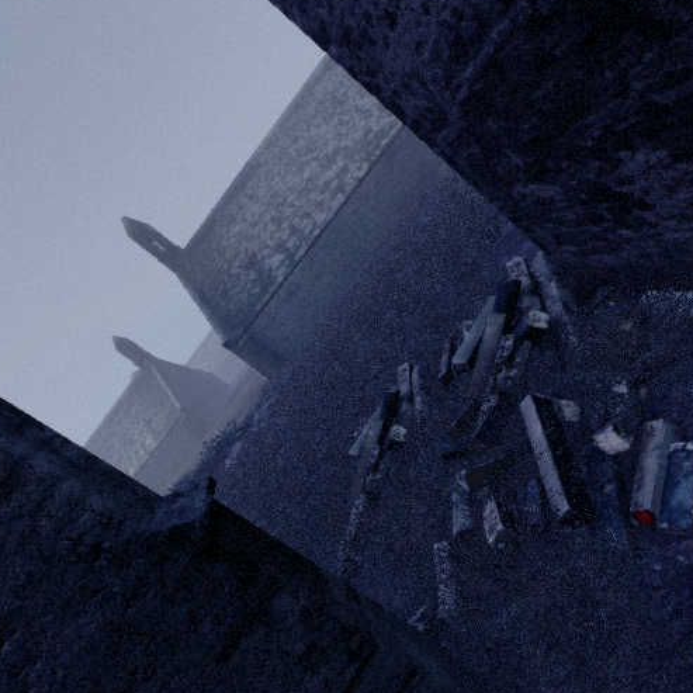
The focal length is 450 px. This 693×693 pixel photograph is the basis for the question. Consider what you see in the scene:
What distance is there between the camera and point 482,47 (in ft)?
9.15

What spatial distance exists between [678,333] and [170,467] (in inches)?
1719

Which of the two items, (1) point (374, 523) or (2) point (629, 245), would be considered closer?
(2) point (629, 245)

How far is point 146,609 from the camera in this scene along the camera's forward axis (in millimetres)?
1908

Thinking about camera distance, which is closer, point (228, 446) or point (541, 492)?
point (541, 492)

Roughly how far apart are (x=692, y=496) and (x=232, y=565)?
2505 millimetres

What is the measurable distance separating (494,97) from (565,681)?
3.38 meters

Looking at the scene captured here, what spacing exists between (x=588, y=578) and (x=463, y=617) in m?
0.84

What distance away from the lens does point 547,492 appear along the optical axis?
315 cm

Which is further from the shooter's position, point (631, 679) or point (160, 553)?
point (631, 679)

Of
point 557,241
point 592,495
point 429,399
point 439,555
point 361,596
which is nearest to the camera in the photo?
point 361,596

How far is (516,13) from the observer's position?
95.0 inches

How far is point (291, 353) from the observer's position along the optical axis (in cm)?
2398

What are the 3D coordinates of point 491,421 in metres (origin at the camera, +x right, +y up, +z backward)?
(1.23, -0.65, -3.96)

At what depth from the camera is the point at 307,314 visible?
23712mm

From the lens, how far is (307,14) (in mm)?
3874

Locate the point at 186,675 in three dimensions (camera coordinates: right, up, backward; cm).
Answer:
(-73, -150, -195)

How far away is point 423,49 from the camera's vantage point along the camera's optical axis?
3.20 meters

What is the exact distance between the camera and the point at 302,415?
395 inches

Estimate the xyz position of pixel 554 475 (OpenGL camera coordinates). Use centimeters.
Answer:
(139, -88, -312)

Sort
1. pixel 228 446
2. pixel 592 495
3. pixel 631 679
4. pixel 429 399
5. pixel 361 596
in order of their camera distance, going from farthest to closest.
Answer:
1. pixel 228 446
2. pixel 429 399
3. pixel 592 495
4. pixel 361 596
5. pixel 631 679

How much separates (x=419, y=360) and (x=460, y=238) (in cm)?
319

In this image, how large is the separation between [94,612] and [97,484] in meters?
0.56
